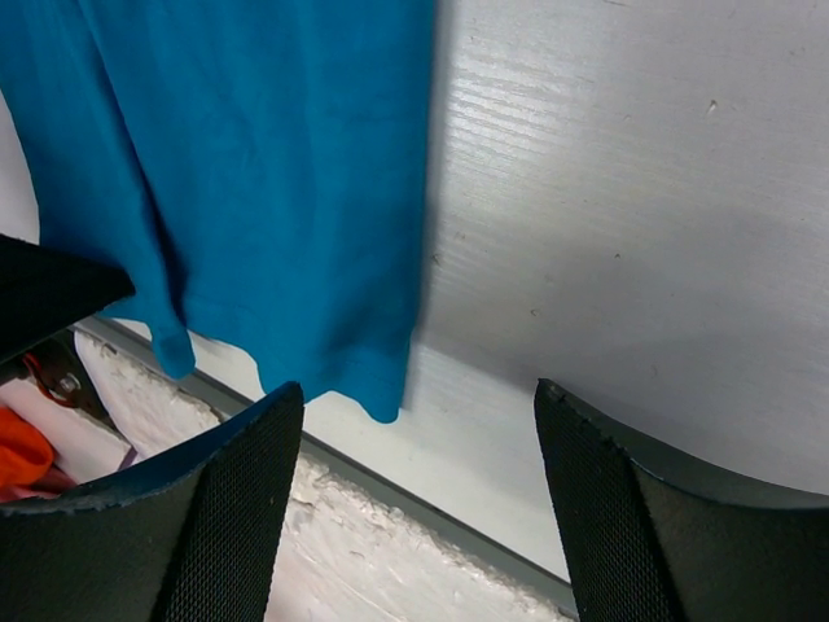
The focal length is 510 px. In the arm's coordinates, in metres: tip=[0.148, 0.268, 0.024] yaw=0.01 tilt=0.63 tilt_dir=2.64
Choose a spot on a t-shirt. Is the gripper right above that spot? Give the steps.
T-shirt: pixel (223, 149)
Spot straight below the gripper: (448, 351)
Offset right in the picture ≈ -0.077 m
Offset up in the picture ≈ 0.054 m
Picture right, in the arm's axes = (cos(yaw), sin(yaw)) = (cos(0.01), sin(0.01)) = (1.000, 0.010)
Picture up, in the arm's axes = (-sin(yaw), cos(yaw)) = (-0.010, 1.000)
Move = offset right × picture right + offset up × picture up = -0.077 × (1.000, 0.010) + 0.054 × (-0.010, 1.000) = (-0.078, 0.053) m
Target = tip + move = (0.148, 0.268) + (-0.078, 0.053) = (0.070, 0.321) m
Distance to move = √((-0.078)² + 0.053²) = 0.094 m
Lined up (within 0.02 m)? 0.094 ≥ 0.02, so no
